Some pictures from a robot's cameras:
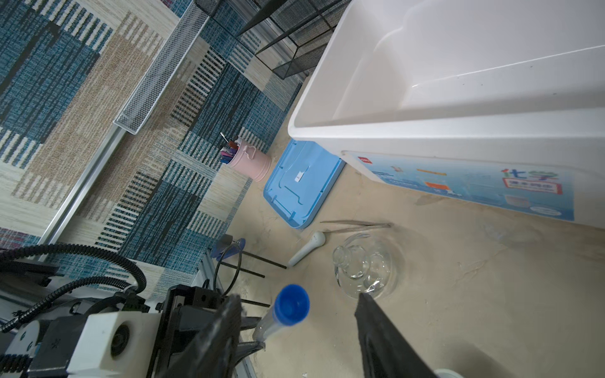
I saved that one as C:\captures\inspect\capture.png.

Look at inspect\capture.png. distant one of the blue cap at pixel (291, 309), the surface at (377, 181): The surface at (377, 181).
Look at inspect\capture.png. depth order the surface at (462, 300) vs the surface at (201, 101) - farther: The surface at (201, 101).
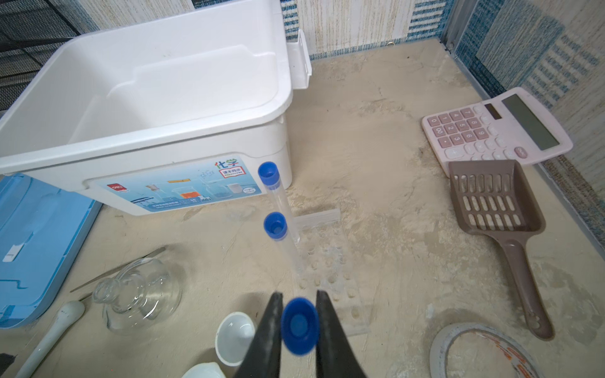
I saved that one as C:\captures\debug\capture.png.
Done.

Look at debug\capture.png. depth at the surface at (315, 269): 284 millimetres.
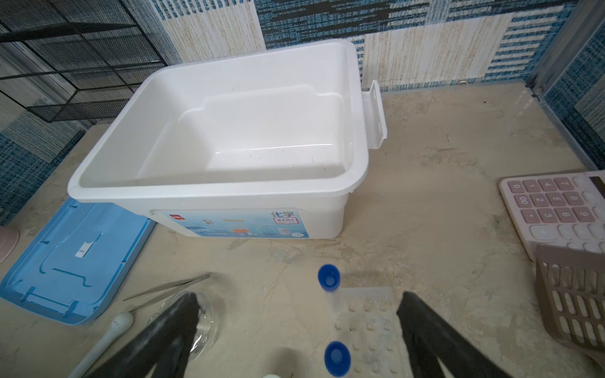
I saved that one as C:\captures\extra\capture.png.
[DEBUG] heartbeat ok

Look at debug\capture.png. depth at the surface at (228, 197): 329 millimetres.
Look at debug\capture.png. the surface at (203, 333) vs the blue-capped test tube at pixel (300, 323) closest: The blue-capped test tube at pixel (300, 323).
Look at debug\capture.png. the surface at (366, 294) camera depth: 261 millimetres.
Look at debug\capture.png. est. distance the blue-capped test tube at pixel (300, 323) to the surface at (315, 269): 210 millimetres.
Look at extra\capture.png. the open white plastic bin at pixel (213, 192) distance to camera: 192 millimetres.
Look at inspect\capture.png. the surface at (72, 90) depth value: 541 millimetres.
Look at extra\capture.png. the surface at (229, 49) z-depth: 484 millimetres.
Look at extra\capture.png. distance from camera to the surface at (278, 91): 350 millimetres.
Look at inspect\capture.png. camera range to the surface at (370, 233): 332 millimetres.
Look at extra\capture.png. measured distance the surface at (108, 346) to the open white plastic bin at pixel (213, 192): 302 millimetres.
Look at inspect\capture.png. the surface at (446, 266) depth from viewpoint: 244 millimetres.
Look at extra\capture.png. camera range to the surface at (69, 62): 534 millimetres.
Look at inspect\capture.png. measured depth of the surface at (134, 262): 685 millimetres.
